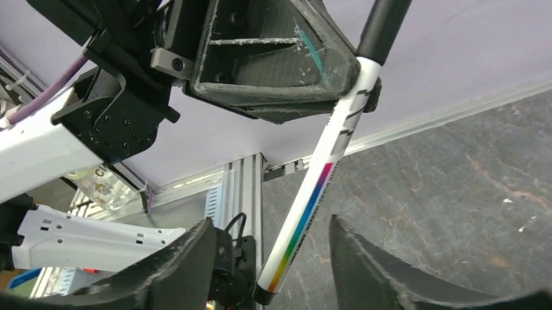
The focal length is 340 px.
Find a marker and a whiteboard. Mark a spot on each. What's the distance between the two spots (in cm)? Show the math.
Marker: at (319, 164), depth ~ 12.5 cm
Whiteboard: at (481, 45), depth ~ 57.7 cm
Difference across the image ~ 41.1 cm
Depth difference = 57.7 - 12.5 = 45.2 cm
Distance = sqrt(difference across the image**2 + depth difference**2) = sqrt(41.1**2 + 45.2**2) = 61.1 cm
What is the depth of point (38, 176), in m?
0.30
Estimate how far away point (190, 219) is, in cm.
72.0
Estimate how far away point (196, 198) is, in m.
0.75
